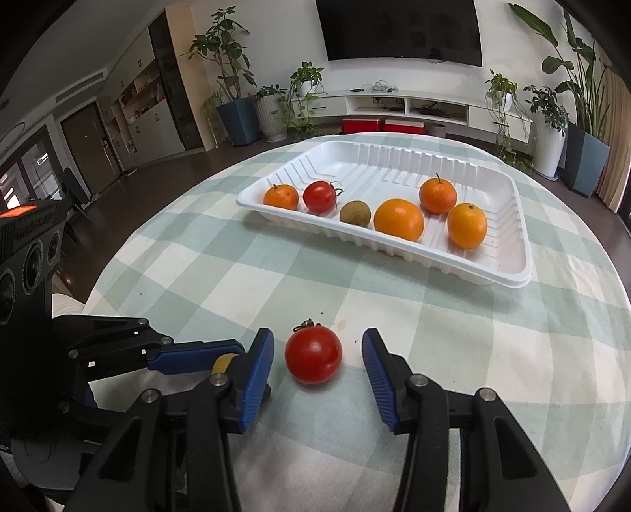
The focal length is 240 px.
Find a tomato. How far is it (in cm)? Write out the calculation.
Location: (314, 349)
Edge pixels: (288, 340), (338, 368)
Size in pixels = √((338 - 288)² + (368 - 340)²) = 57 px
Real size ≈ 2.9 cm
Distance from the camera = focal length · real size / size in pixels = 240 · 2.9 / 57 = 12.2 cm
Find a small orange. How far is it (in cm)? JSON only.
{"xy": [397, 217], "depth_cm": 17.4}
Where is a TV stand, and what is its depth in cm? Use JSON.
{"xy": [465, 116], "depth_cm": 137.7}
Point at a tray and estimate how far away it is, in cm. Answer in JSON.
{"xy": [373, 173], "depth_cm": 30.7}
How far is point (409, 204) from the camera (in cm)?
17.9
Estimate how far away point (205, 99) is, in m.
2.25
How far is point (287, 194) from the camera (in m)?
0.24
